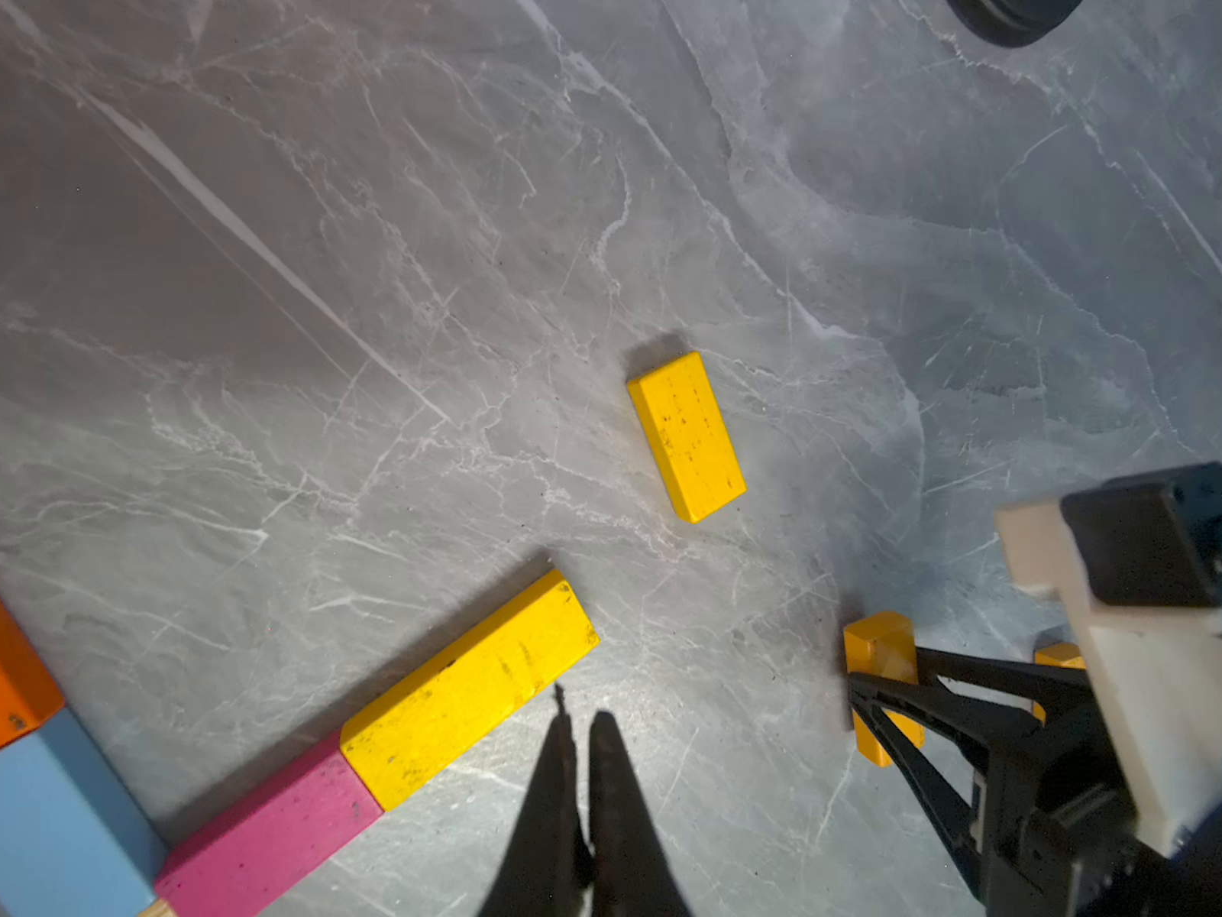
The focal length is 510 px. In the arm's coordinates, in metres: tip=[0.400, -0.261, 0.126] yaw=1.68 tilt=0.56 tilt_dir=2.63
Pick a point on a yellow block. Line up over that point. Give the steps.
Yellow block: at (498, 666)
Going straight down, the gripper lands at: (491, 585)
Gap right in the picture ≈ 0.000 m
Gap up in the picture ≈ -0.024 m
Picture right, in the arm's axes = (cos(yaw), sin(yaw)) = (cos(1.68), sin(1.68)) = (-0.109, 0.994)
Picture up, in the arm's axes = (-sin(yaw), cos(yaw)) = (-0.994, -0.109)
Move = gap right * picture right + gap up * picture up = 0.000 * (-0.109, 0.994) + (-0.024) * (-0.994, -0.109) = (0.024, 0.003) m
Goal = tip + move = (0.400, -0.261) + (0.024, 0.003) = (0.424, -0.258) m
Distance to move = sqrt(0.024^2 + 0.003^2) = 0.024 m
Lined up already (within 0.02 m)? 0.024 >= 0.02, so no
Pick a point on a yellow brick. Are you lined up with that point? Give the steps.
Yellow brick: at (880, 638)
Going straight down, the gripper lands at: (491, 585)
Gap right in the picture ≈ 0.177 m
Gap up in the picture ≈ -0.035 m
Picture right, in the arm's axes = (cos(yaw), sin(yaw)) = (cos(1.68), sin(1.68)) = (-0.109, 0.994)
Picture up, in the arm's axes = (-sin(yaw), cos(yaw)) = (-0.994, -0.109)
Move = gap right * picture right + gap up * picture up = 0.177 * (-0.109, 0.994) + (-0.035) * (-0.994, -0.109) = (0.015, 0.180) m
Goal = tip + move = (0.400, -0.261) + (0.015, 0.180) = (0.415, -0.081) m
Distance to move = sqrt(0.015^2 + 0.180^2) = 0.181 m
Lined up (within 0.02 m)? 0.181 >= 0.02, so no
